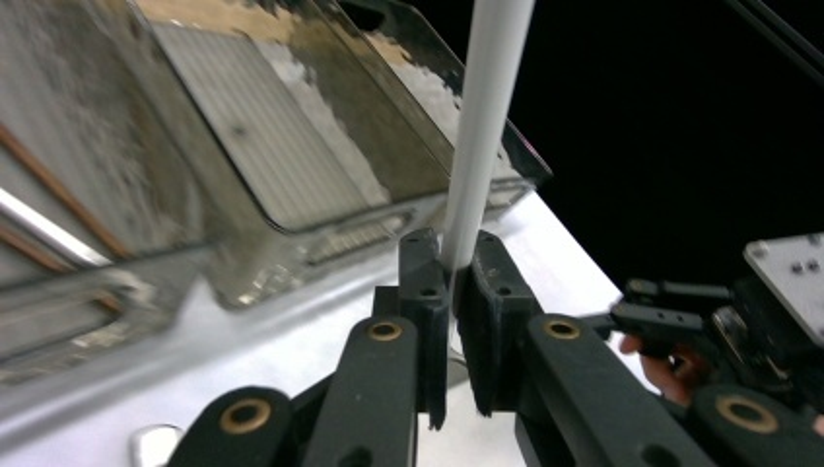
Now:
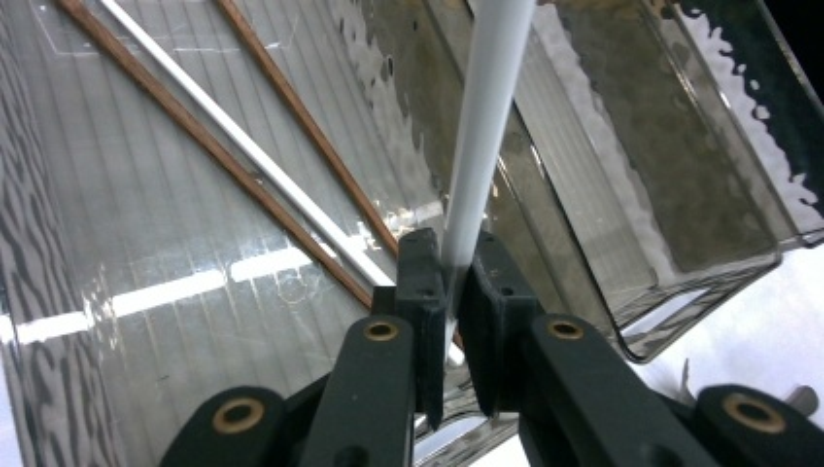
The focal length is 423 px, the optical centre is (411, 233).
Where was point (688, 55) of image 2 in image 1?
[373, 59]
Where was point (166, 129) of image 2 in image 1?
out of view
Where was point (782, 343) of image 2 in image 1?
hidden
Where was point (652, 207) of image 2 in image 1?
[377, 181]
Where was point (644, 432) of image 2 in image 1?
on the gripper
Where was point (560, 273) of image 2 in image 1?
[218, 179]
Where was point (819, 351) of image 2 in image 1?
[555, 296]
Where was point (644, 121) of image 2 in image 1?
[355, 113]
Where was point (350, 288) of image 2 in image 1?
[2, 238]
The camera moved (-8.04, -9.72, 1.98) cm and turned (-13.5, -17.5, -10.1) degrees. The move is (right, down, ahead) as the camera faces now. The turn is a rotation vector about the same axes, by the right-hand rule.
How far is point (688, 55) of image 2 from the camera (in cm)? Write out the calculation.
Match in image 1: (373, 59)
Lens distortion: small
Without the rotation = (373, 59) rotated by (13.5, 17.5, 10.1) degrees = (555, -74)
Disparity in x = 555 - 688 = -133 px
Pixels from centre = 555 - 411 = 144 px
Depth = (focal length × move right - pixels from centre × move ahead) / disparity = (423 × (-8.04) - 144 × 1.98) / (-133) = (-3400.92 - 285.12) / (-133) = -3686.04 / (-133) = 27.7 cm
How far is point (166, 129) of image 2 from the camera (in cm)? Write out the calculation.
Match in image 1: out of view, so can't triangulate
Depth ≈ 18.9 cm
